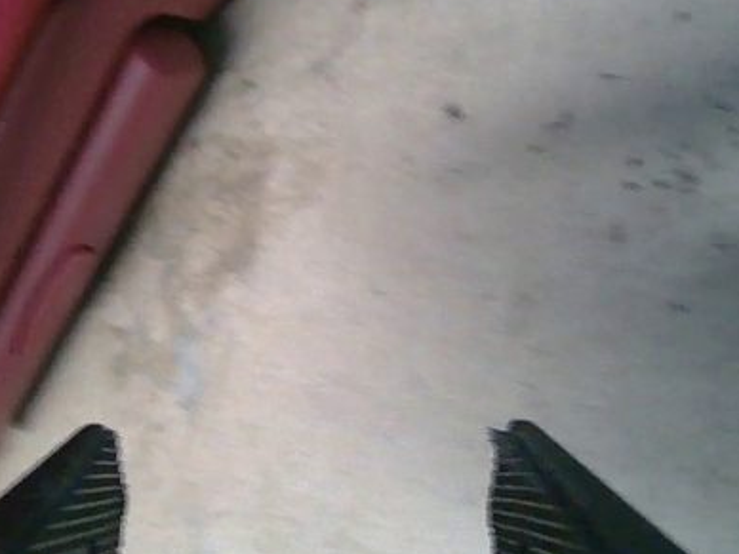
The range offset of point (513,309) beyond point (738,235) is 0.9 in.
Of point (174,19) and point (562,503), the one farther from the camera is point (174,19).
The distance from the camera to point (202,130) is 8.2 in.
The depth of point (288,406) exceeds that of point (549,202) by 1.5 in.
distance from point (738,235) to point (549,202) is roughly 1.2 in
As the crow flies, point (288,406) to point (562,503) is 4.1 in.
